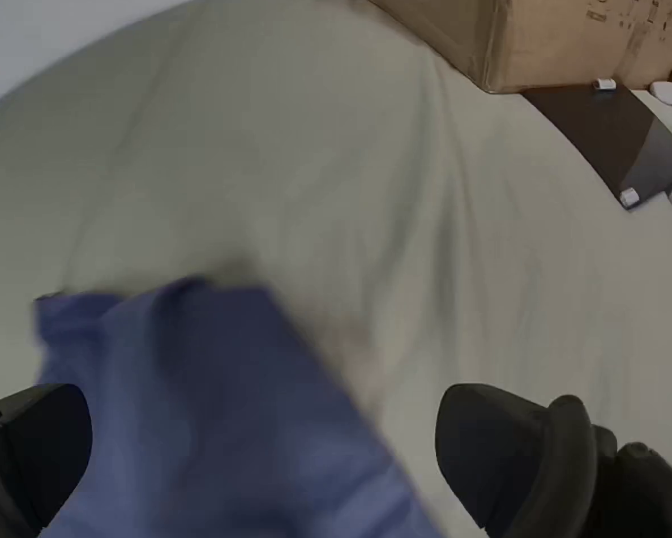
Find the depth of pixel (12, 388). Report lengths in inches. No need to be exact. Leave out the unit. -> 5
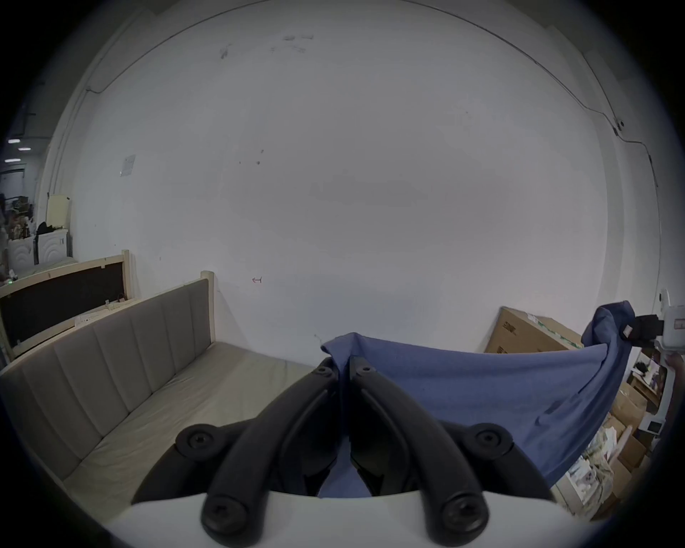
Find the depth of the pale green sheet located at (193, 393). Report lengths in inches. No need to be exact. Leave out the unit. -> 22
